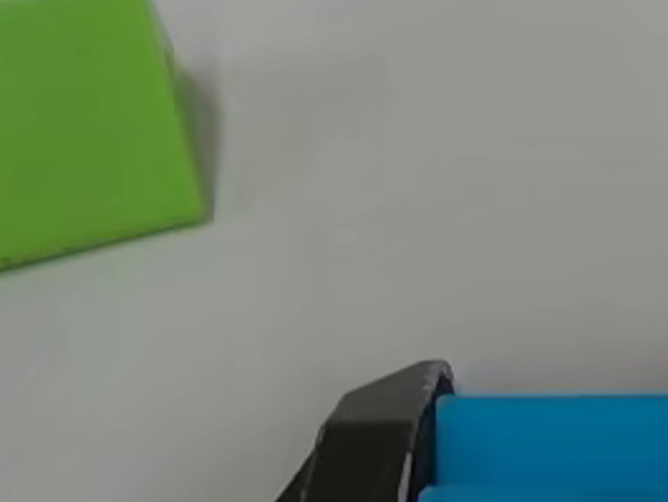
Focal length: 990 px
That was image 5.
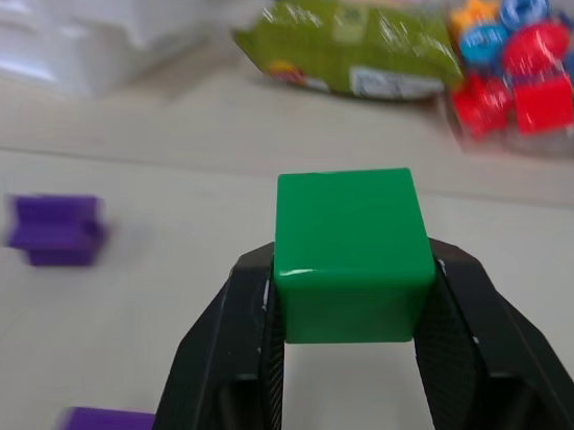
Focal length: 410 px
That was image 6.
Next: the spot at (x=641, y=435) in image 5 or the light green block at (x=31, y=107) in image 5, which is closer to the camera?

the spot at (x=641, y=435) in image 5

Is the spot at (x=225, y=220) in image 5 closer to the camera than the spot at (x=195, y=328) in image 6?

no

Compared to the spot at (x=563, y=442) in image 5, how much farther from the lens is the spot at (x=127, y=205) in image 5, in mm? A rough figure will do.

62 millimeters

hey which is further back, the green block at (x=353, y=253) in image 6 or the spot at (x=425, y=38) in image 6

the spot at (x=425, y=38) in image 6

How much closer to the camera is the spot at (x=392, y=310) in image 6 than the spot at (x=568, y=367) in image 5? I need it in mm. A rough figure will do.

40 millimeters

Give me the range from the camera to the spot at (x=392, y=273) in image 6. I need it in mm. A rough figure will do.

71 millimeters

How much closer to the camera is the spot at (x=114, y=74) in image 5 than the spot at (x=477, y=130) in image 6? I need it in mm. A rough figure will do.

181 millimeters

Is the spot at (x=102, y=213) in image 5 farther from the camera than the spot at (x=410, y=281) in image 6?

yes

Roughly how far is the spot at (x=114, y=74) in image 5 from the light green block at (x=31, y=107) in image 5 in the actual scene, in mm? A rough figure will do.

11 millimeters

